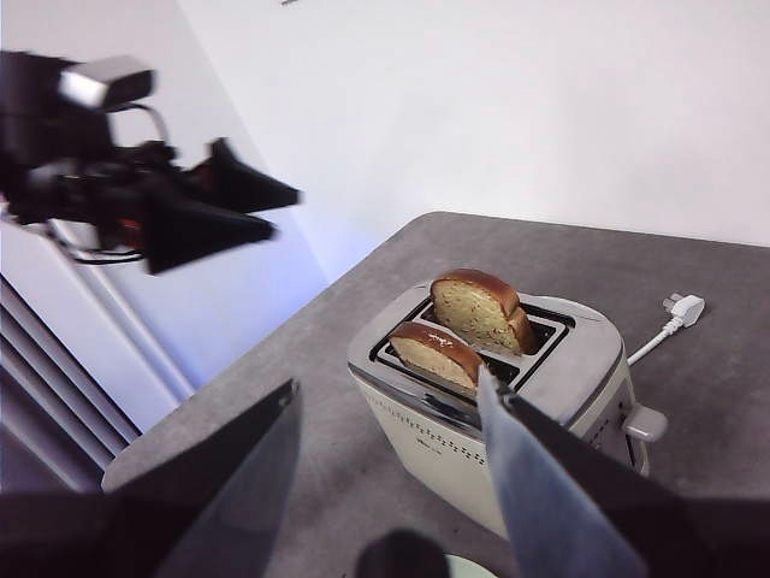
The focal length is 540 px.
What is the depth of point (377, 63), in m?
1.030
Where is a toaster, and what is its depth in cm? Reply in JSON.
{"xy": [575, 378], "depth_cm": 40.9}
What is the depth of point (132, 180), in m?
0.360
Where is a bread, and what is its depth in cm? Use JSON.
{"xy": [474, 304], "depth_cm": 49.2}
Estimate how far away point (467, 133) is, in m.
0.975
